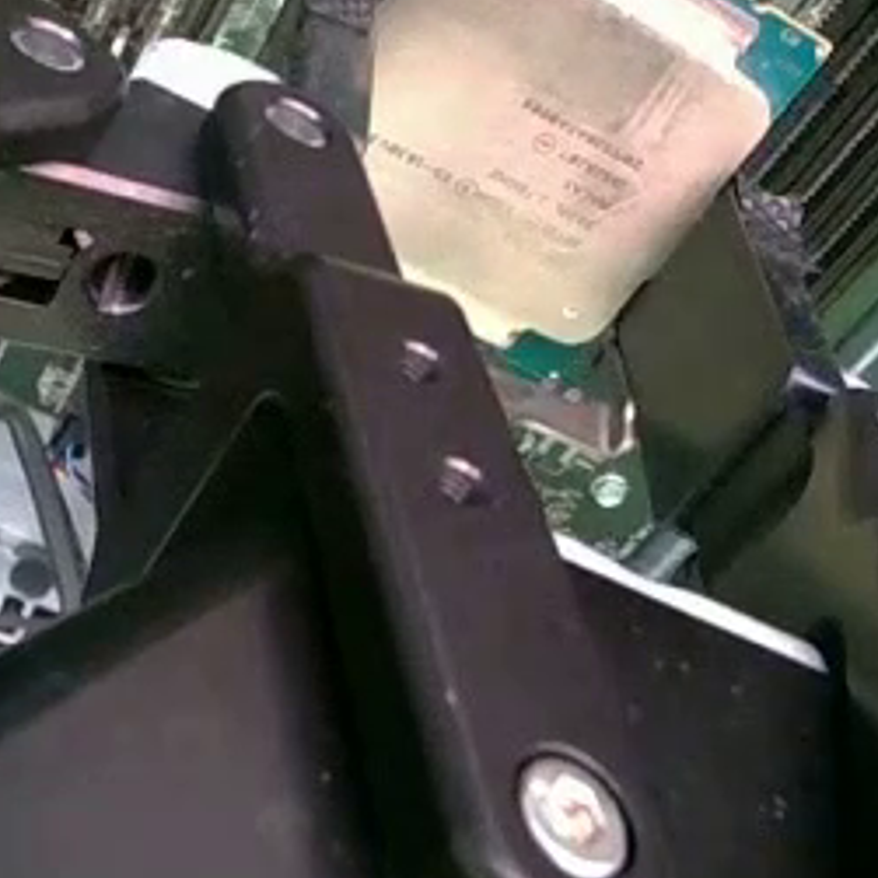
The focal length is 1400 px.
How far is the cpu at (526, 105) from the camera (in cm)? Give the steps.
True span ≈ 4.2 cm
Endpoints: (377, 8), (697, 216)
Span in pixels = √((697 − 377)² + (216 − 8)²) = 382 px
Distance from the camera = focal length × true span ÷ span in pixels = 1400 × 4.2 ÷ 382 = 15.4 cm
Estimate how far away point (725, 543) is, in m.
0.12
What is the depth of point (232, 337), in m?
0.10
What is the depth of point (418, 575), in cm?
7.0
